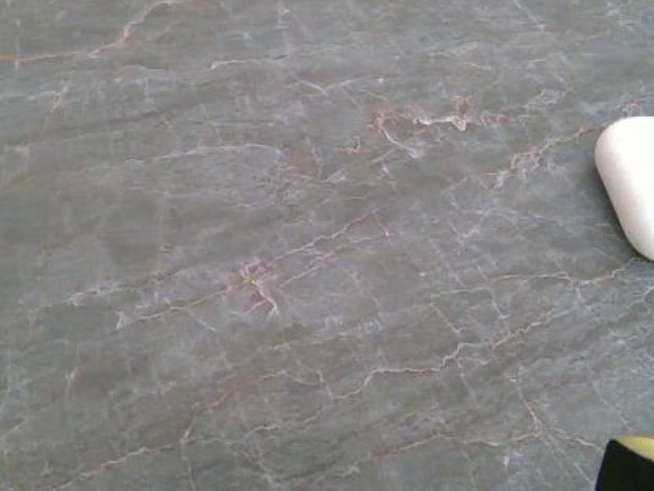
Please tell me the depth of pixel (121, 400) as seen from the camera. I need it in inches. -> about 6.9in
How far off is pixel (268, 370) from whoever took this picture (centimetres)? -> about 18.2cm
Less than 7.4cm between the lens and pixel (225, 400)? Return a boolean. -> false
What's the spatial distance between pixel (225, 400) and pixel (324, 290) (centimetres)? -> about 4.8cm
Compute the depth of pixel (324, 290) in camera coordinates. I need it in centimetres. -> about 20.0cm
